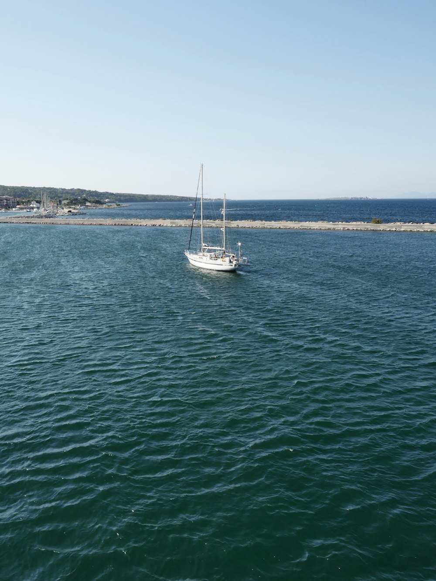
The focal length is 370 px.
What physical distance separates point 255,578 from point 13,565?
11.2 metres

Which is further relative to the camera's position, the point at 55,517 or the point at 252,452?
the point at 252,452

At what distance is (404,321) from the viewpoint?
49.3 m

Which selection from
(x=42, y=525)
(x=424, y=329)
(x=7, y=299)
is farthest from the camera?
(x=7, y=299)

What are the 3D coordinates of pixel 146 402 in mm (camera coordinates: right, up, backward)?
(-5854, -9182, -30172)

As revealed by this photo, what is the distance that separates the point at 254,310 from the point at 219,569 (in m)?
39.3

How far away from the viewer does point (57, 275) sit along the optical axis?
76375 millimetres

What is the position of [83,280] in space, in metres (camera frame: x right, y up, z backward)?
(-26.29, 2.05, -72.25)

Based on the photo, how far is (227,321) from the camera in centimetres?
4981

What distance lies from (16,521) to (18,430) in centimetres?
825

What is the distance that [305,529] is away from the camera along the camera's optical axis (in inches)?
754

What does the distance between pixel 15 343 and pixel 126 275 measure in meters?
36.5

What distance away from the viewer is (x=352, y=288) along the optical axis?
2608 inches

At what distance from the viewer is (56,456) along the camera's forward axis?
24.1 m

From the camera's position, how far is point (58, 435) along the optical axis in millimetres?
26094

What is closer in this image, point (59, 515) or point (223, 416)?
point (59, 515)

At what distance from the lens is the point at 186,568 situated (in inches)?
672

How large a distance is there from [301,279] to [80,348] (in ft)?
154

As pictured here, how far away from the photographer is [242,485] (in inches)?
860

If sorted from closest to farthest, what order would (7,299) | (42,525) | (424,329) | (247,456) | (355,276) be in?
(42,525), (247,456), (424,329), (7,299), (355,276)

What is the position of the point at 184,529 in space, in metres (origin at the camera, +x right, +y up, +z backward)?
(-1.72, -12.30, -19.03)

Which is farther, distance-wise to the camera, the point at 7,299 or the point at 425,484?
the point at 7,299

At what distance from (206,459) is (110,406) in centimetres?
993
